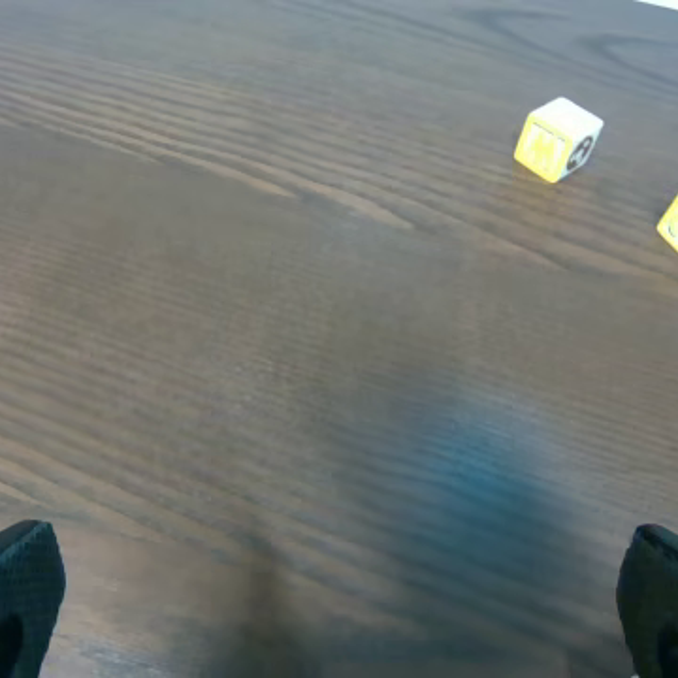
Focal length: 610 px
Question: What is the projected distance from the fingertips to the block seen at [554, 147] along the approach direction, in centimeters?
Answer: 27.0

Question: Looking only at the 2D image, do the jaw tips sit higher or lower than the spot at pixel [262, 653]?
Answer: higher

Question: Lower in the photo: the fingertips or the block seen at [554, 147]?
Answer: the fingertips

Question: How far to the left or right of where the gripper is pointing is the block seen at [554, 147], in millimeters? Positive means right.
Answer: 117

